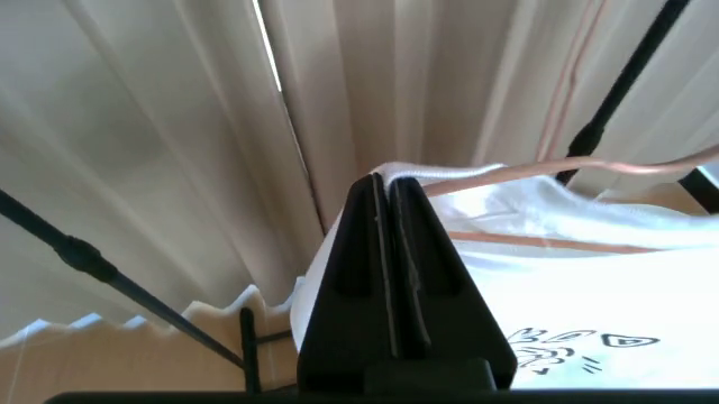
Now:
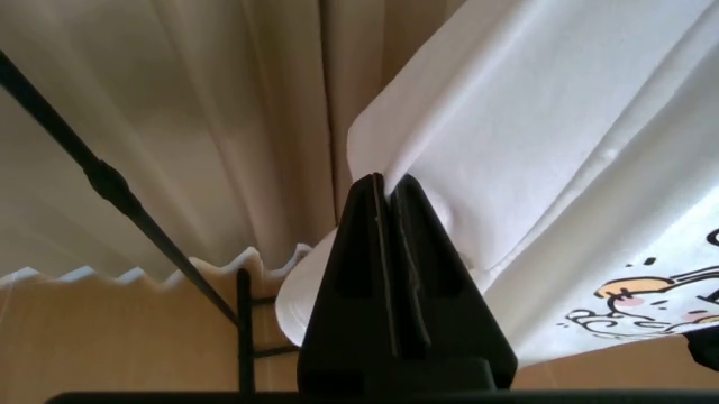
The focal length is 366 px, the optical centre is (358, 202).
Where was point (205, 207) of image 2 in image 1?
[198, 252]
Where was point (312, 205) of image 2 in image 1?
[305, 242]
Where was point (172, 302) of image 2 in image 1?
[178, 346]
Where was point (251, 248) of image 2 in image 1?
[252, 286]
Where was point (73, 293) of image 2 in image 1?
[82, 344]
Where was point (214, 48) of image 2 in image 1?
[182, 109]
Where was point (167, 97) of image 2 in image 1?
[145, 157]
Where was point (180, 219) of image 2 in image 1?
[176, 266]
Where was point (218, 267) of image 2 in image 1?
[220, 309]
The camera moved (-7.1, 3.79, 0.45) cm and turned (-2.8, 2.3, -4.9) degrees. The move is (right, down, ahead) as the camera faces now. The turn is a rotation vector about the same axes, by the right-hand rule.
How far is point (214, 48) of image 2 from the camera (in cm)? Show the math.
Same point in image 1: (182, 109)
Lens distortion: small
With the camera's turn undone = (182, 109) rotated by (2.8, -2.3, 4.9) degrees = (170, 72)
Disparity in x = 170 - 214 = -44 px
Pixels from centre = 170 - 358 = -188 px
Depth = (focal length * move right - pixels from centre * move ahead) / disparity = (366 * (-7.1) - (-188) * 0.45) / (-44) = (-2598.6 - (-84.6)) / (-44) = -2514 / (-44) = 57.1 cm
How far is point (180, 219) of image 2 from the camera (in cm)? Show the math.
Same point in image 1: (176, 266)
Lens distortion: small
With the camera's turn undone = (176, 266) rotated by (2.8, -2.3, 4.9) degrees = (154, 232)
Disparity in x = 154 - 180 = -26 px
Pixels from centre = 154 - 358 = -204 px
Depth = (focal length * move right - pixels from centre * move ahead) / disparity = (366 * (-7.1) - (-204) * 0.45) / (-26) = (-2598.6 - (-91.8)) / (-26) = -2506.8 / (-26) = 96.4 cm
